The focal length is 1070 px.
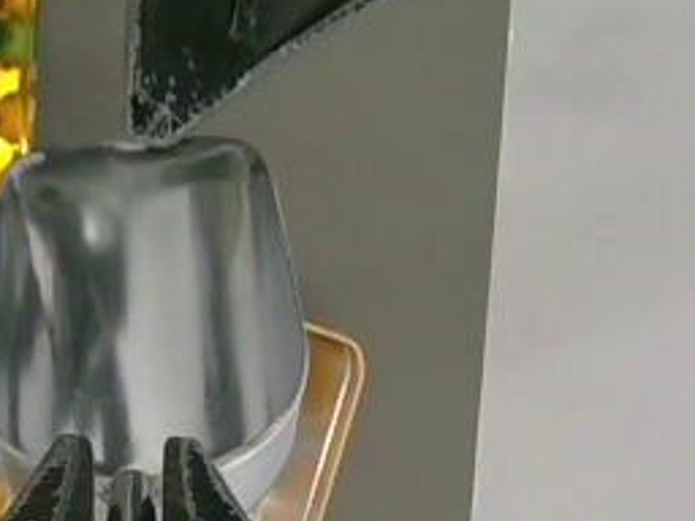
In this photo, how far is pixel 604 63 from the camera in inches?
26.14

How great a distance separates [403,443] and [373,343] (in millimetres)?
73

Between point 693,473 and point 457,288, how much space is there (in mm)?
175

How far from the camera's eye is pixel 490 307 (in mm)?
723

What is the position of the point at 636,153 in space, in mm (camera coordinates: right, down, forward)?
(162, -60, 648)

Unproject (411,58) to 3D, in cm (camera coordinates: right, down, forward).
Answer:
(3.5, -11.8, 64.9)

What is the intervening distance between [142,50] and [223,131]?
33.3 centimetres

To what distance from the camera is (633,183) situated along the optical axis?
2.131 feet

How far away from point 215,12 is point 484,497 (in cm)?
56.1

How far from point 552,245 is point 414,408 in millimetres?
132

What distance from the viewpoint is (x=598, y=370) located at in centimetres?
66.5

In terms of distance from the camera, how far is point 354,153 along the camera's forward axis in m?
0.62

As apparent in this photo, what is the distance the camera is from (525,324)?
27.82 inches

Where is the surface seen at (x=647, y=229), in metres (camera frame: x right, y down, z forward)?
(0.167, -0.017, 0.642)

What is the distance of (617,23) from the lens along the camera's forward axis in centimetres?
65.8

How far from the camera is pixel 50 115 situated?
0.49 meters

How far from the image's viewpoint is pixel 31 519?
104mm
